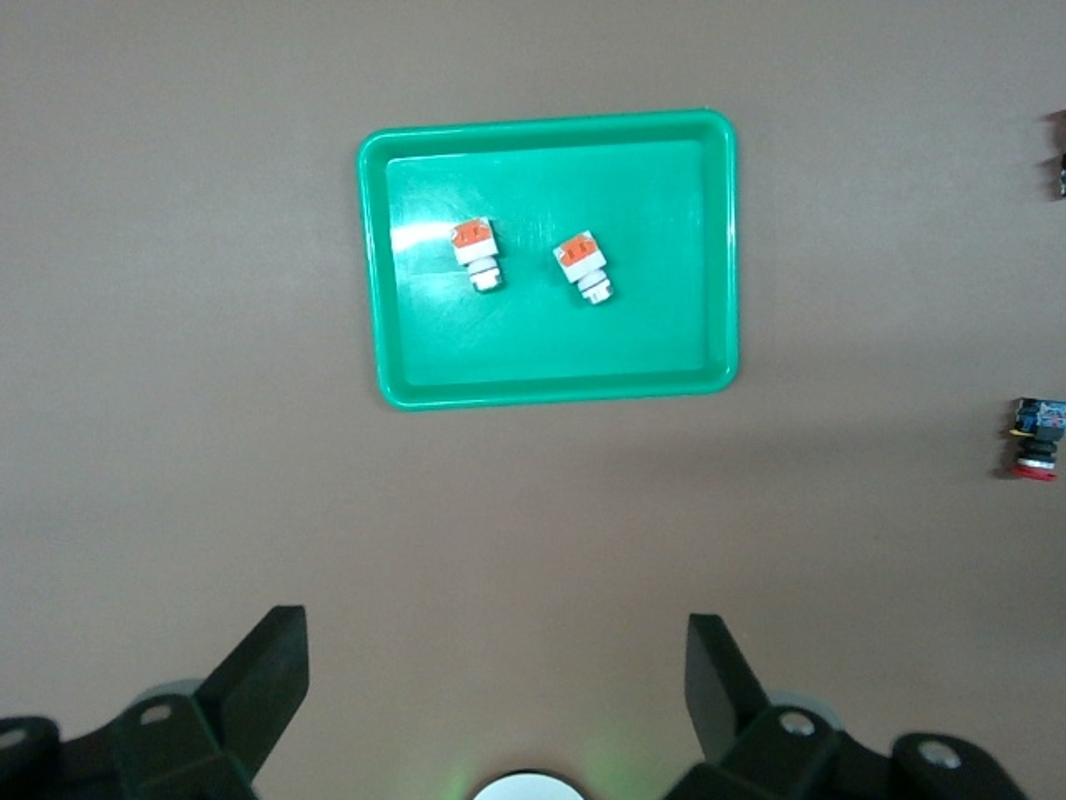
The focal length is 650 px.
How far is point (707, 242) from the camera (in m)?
0.60
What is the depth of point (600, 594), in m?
0.67
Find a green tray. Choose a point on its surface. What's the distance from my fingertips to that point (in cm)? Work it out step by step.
Where the fingertips would meet: at (497, 651), depth ≈ 16.4 cm
Green tray: at (645, 182), depth ≈ 59.7 cm
Forward = object depth - fingertip depth = 59.7 - 16.4 = 43.3 cm
Right of the fingertips ≈ 11.0 cm
Down from the fingertips ≈ -27.0 cm
Distance = sqrt(forward^2 + right^2 + down^2) = sqrt(43.3^2 + 11.0^2 + (-27.0)^2) = 52.2 cm
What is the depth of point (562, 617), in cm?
67.3
